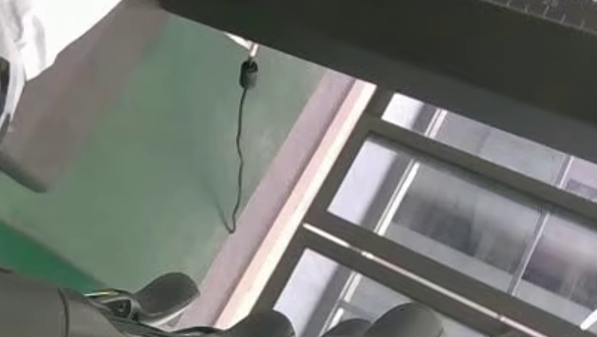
how far away is the point at x=339, y=39 from the camera in this shot
A) 18.9 cm B) 36.5 cm
Answer:
B
How far is the point at x=438, y=23 from where the picture was taken?
A) 79.9 cm B) 35.7 cm C) 53.4 cm
Answer:
B
The point at x=351, y=5 vs the point at x=581, y=107: is the first one farther from the camera?
A) No B) Yes
Answer:
B
What's the camera's distance to the point at x=492, y=30?
A) 49.6 cm B) 17.2 cm C) 34.9 cm D) 24.5 cm
Answer:
C
please estimate depth for the point at x=421, y=61
A) 35.0 cm B) 61.7 cm C) 19.8 cm D) 108.9 cm
Answer:
A
The point at x=351, y=5 from the point at x=438, y=23, distance?
A) 1.6 cm B) 5.1 cm C) 2.8 cm D) 0.9 cm
Answer:
B
